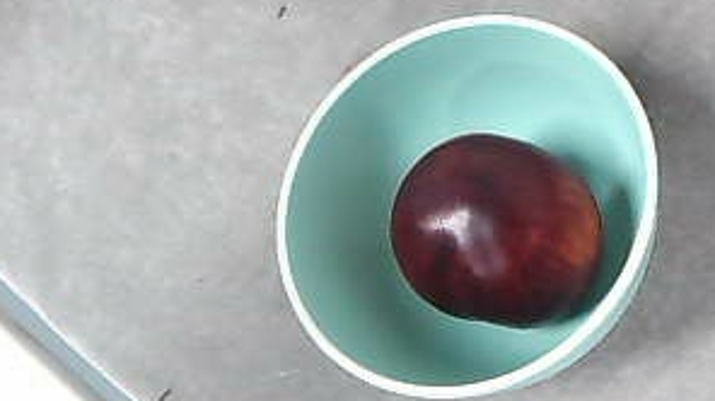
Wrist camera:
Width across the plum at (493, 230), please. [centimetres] Around 6.5 cm across.
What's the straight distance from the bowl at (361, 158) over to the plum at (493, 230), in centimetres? ~6.7 cm
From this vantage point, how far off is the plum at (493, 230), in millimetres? About 313 mm from the camera.
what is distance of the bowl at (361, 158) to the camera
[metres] It's 0.357 m away.
